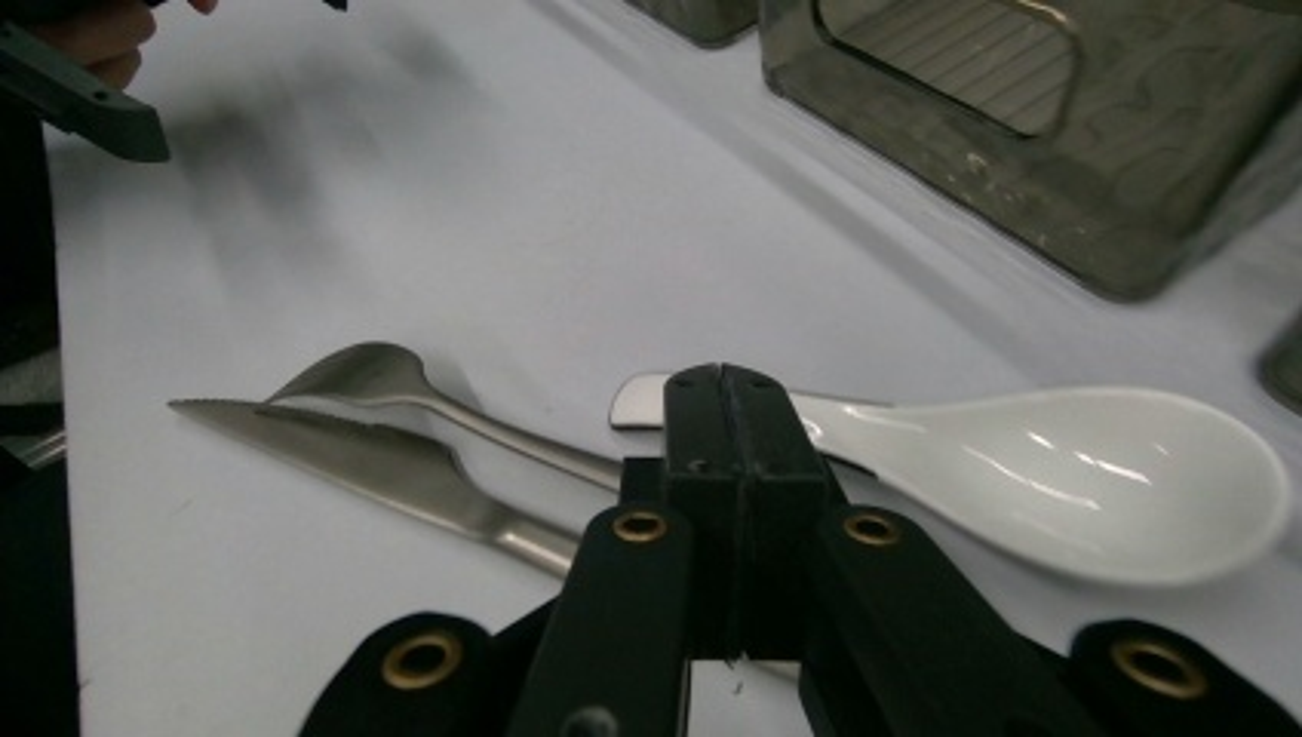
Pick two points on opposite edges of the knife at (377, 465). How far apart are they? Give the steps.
Actual size ≈ 2.0 cm
Edge pixels: (365, 496), (393, 428)
Size in the image = √((393 - 365)² + (496 - 428)²) = 74 px
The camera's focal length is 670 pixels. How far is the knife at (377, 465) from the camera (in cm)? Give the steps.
Distance = focal length × actual size / size in the image = 670 × 2.0 / 74 = 18.1 cm
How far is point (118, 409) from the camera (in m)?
0.215
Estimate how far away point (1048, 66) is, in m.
0.146
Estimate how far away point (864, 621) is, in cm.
5.9
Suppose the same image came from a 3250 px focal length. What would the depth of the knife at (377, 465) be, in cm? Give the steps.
Distance = focal length × actual size / size in the image = 3250 × 2.0 / 74 = 87.8 cm
